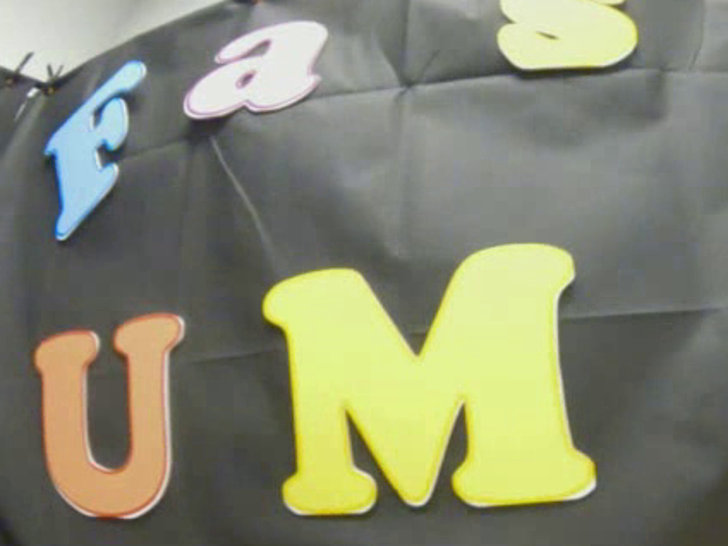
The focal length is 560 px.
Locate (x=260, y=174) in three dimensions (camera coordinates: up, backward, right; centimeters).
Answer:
(16.2, -77.2, -15.5)

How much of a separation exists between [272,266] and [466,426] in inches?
13.36

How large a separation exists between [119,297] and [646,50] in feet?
2.813

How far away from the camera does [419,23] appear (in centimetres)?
81.5

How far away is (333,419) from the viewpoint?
62.9cm

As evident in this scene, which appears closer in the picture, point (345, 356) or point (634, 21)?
point (345, 356)

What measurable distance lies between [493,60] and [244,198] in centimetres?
41.1

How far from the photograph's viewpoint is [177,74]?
2.902ft

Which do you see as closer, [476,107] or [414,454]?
[414,454]

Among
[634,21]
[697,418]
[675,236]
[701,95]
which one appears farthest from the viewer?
[634,21]

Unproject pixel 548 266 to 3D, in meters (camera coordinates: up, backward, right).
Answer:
(0.011, -0.610, 0.209)

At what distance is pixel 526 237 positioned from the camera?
0.634 metres

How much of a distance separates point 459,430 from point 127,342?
0.482 m

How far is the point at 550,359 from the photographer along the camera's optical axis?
57.1 centimetres

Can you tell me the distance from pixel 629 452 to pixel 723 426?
0.116 metres

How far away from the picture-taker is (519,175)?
2.210 feet

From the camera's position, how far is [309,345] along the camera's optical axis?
26.19 inches

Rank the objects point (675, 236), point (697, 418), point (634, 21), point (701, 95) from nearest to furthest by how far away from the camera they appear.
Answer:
point (697, 418)
point (675, 236)
point (701, 95)
point (634, 21)

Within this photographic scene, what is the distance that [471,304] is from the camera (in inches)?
24.37

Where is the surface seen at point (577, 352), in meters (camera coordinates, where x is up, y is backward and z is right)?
(-0.097, -0.567, 0.235)

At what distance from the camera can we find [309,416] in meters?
0.640

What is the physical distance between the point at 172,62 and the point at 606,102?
2.412ft
